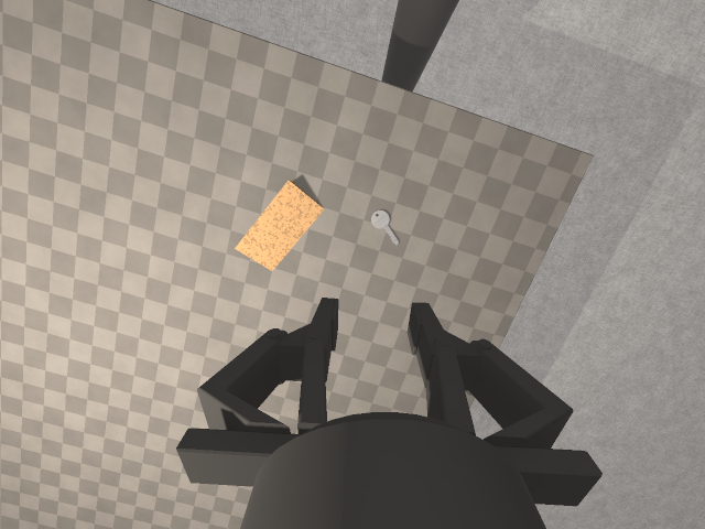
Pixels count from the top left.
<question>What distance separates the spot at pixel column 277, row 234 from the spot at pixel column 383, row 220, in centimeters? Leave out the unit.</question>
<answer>15</answer>
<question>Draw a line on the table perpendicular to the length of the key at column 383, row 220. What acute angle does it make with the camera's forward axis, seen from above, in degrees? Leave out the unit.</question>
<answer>46</answer>
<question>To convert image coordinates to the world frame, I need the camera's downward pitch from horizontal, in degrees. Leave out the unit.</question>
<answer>77</answer>
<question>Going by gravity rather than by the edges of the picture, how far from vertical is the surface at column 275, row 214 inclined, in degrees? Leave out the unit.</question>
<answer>69</answer>
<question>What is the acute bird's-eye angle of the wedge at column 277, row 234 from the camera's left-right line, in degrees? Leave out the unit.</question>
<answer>49</answer>
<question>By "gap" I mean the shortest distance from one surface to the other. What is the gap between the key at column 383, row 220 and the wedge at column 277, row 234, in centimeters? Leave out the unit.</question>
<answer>7</answer>
